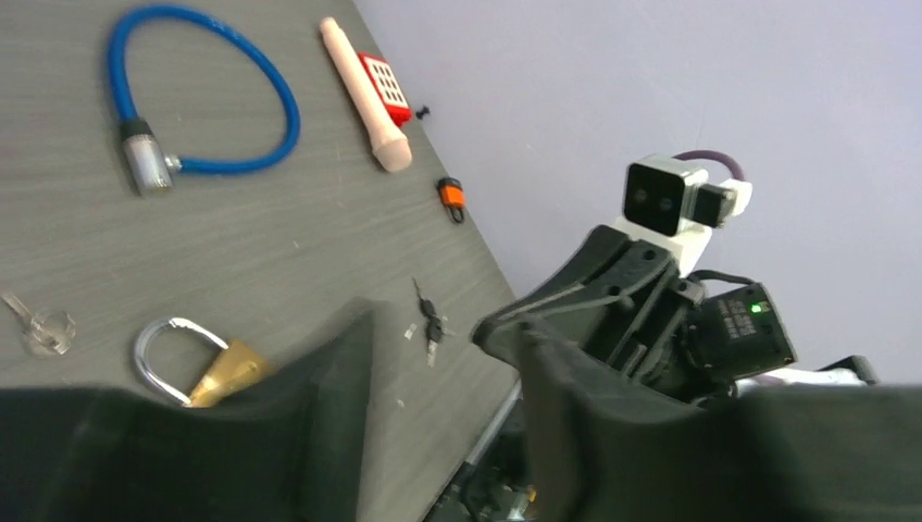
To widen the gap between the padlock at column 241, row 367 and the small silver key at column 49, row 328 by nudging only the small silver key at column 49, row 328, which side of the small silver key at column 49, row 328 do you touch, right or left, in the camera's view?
Right
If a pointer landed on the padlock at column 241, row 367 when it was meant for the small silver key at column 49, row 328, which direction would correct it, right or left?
Left
